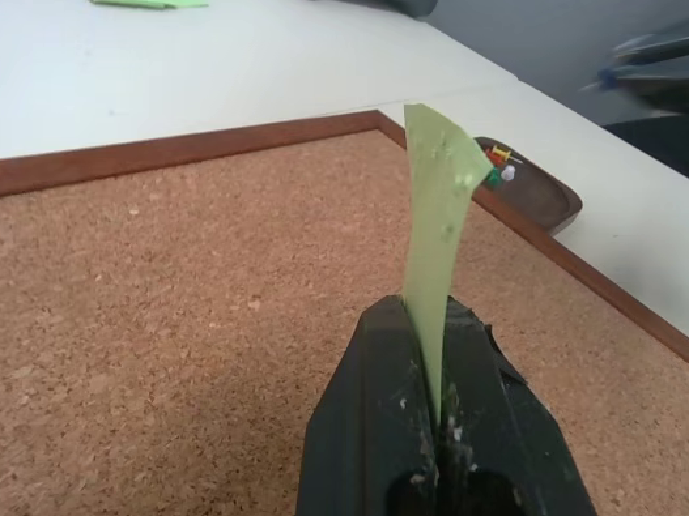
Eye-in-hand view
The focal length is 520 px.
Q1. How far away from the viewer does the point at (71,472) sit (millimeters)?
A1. 121 mm.

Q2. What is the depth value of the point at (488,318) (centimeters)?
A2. 22.1 cm.

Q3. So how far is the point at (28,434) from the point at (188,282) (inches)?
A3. 2.7 in.

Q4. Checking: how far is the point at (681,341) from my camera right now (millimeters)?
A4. 253 mm.

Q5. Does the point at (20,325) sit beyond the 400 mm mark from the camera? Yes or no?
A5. No.

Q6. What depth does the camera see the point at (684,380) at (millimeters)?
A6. 232 mm.

